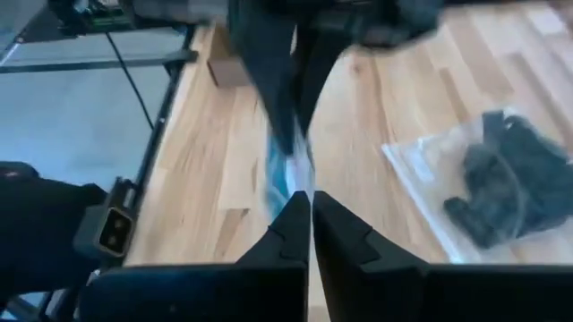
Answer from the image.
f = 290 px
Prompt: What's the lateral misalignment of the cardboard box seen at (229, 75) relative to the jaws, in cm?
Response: left 9.7

